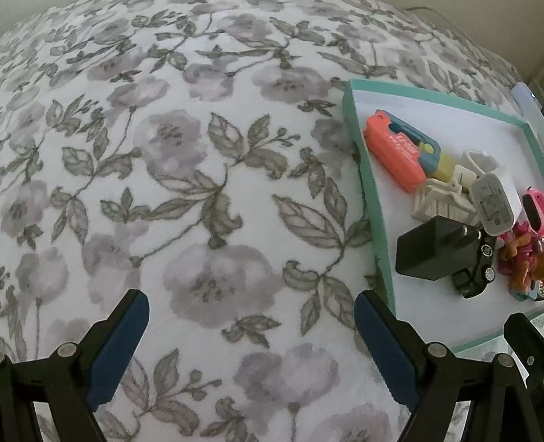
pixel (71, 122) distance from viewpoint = 222 millimetres
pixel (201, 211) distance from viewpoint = 198 millimetres
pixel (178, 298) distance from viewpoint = 175 millimetres
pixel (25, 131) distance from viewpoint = 216 millimetres
